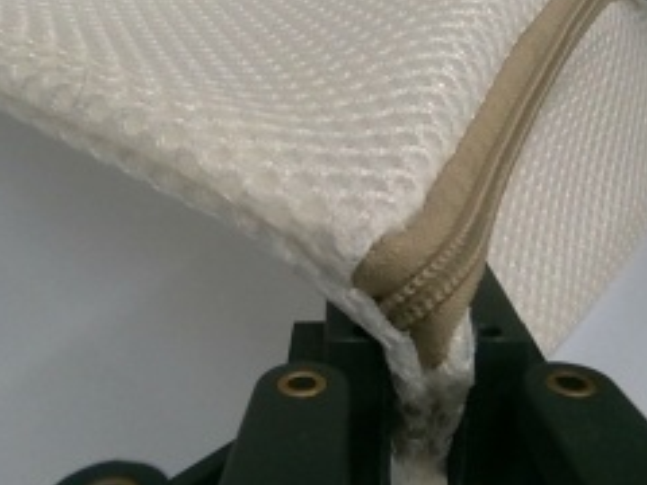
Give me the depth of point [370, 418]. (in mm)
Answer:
77
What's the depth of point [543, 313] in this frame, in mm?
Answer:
147
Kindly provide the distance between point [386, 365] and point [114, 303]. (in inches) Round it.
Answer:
3
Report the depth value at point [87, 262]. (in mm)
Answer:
129
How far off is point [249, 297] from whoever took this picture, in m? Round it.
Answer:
0.13
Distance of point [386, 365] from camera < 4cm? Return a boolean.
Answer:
false
